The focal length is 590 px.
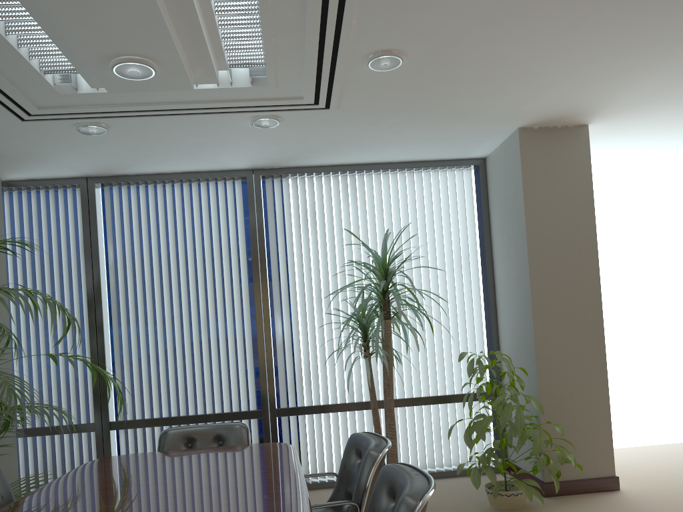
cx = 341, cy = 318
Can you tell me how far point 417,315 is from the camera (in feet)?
16.8

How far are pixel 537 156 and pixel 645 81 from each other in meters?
0.98

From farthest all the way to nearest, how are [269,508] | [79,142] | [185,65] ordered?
1. [79,142]
2. [185,65]
3. [269,508]

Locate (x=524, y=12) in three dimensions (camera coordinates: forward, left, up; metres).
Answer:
(3.02, -0.94, 1.57)

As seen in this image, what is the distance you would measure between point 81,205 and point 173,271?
3.31ft

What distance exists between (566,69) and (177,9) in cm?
247

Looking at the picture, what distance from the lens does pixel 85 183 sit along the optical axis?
5404mm

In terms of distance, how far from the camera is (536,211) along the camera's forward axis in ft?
15.9

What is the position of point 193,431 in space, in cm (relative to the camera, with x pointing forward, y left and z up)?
(423, 107, -81)

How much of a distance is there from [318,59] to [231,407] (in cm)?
336

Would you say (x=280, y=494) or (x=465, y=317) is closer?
(x=280, y=494)

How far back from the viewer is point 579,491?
4.81 m

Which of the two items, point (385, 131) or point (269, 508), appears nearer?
point (269, 508)

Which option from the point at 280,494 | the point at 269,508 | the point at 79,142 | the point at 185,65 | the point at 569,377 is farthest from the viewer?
the point at 569,377

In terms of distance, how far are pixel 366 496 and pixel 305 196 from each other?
343 centimetres

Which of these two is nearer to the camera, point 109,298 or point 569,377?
point 569,377

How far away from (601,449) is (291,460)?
284 centimetres

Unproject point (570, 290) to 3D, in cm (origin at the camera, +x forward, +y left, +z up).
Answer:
(485, -189, 23)

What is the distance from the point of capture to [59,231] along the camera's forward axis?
18.1ft

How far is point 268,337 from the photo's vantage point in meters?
5.50

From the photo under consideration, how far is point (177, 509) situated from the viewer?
2.55 m

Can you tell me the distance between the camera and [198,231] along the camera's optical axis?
558cm

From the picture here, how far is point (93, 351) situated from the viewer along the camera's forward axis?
5.37 meters
